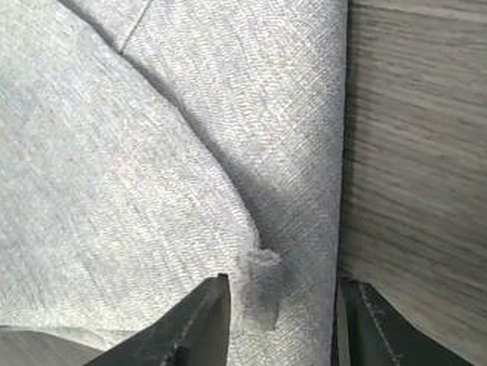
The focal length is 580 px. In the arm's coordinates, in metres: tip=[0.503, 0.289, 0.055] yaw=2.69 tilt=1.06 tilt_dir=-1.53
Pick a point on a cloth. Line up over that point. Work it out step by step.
Cloth: pixel (160, 8)
Where the gripper would land: (327, 287)
Error right in the image ≈ -0.081 m
Error up in the image ≈ 0.098 m
Image right, in the arm's axes = (cos(yaw), sin(yaw)) = (cos(2.69), sin(2.69)) = (-0.900, 0.436)
Image up, in the arm's axes = (-sin(yaw), cos(yaw)) = (-0.436, -0.900)
Move = error right × image right + error up × image up = -0.081 × (-0.900, 0.436) + 0.098 × (-0.436, -0.900) = (0.030, -0.124) m
Target = tip + move = (0.503, 0.289) + (0.030, -0.124) = (0.533, 0.165) m
Length of the move = √(0.030² + (-0.124)²) = 0.128 m
Lined up before moving (within 0.02 m)? 0.128 ≥ 0.02, so no
